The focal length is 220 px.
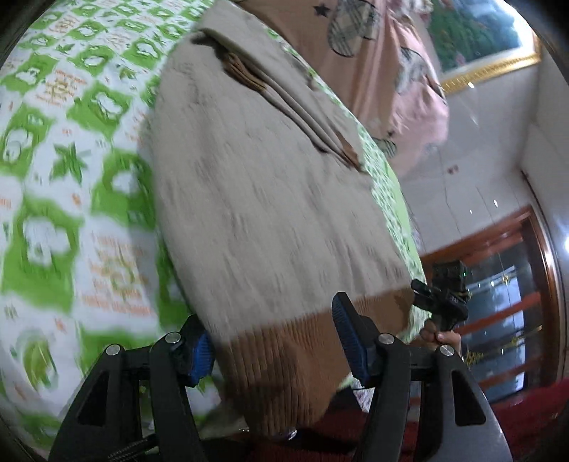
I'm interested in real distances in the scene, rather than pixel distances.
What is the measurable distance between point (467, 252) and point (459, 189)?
63.6 centimetres

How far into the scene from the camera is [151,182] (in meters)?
0.13

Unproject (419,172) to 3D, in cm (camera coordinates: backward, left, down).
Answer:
(-143.8, -110.3, -51.6)

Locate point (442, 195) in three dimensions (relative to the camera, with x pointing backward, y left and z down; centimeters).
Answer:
(-152.3, -142.1, -37.5)

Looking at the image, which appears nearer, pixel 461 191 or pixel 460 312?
pixel 460 312

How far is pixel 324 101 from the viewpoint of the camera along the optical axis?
1.569 ft

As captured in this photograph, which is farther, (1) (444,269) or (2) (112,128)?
(1) (444,269)

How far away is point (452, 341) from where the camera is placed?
0.30m

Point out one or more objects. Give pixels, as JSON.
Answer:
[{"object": "bed", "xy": [53, 185]}, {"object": "beige sweater", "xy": [267, 185]}]

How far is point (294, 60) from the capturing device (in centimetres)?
38.8

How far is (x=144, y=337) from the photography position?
0.10m

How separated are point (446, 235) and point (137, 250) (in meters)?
2.28

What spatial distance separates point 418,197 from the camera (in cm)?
167.0

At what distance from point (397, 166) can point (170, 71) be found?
3.426 feet

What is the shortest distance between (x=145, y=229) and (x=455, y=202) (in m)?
2.14

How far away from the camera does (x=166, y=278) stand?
12.3cm

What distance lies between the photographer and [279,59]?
34.2 cm

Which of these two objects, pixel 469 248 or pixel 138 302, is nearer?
pixel 138 302
